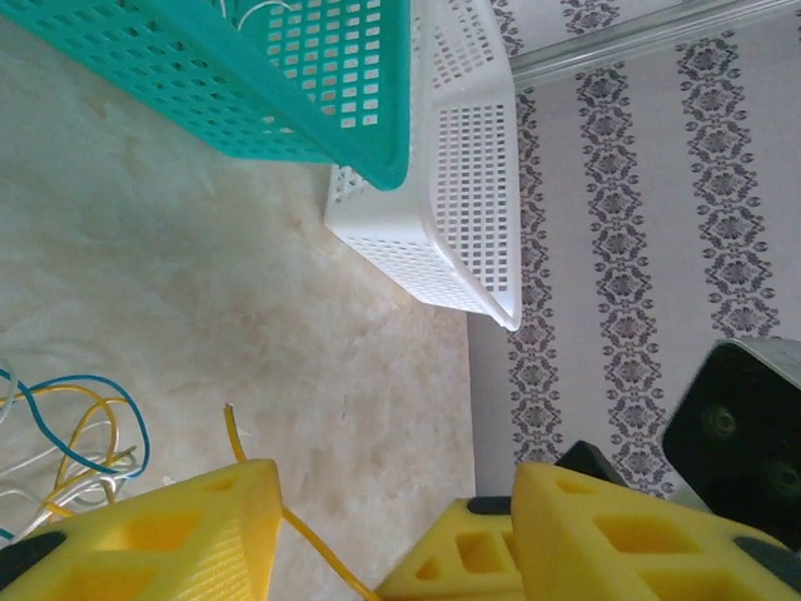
Q: The gripper tips — how far from the white basket at <398, 234>?
A: 264 mm away.
Q: In image terms, is the teal basket at <288, 99> left of the end effector?
A: yes
Q: Measure how far the teal basket at <288, 99> sits above or below the gripper's centerline in the wrist view.
A: It's 60 mm up.
